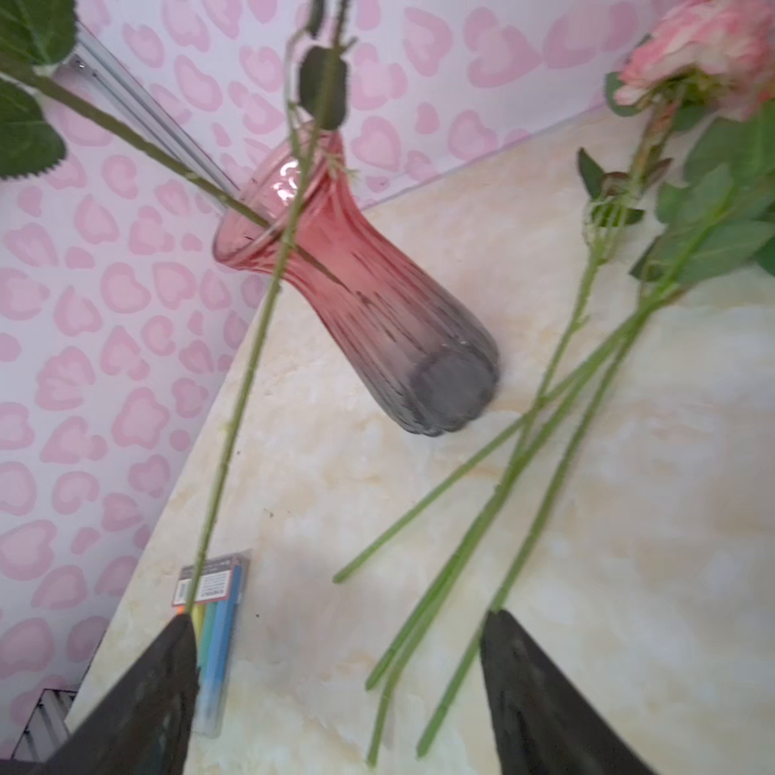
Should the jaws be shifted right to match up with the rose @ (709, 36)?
Yep.
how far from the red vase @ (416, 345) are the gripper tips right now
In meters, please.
0.225 m.
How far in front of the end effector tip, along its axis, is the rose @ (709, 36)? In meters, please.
0.272 m.
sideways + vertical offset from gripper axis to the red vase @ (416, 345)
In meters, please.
0.057 m right, 0.022 m down.
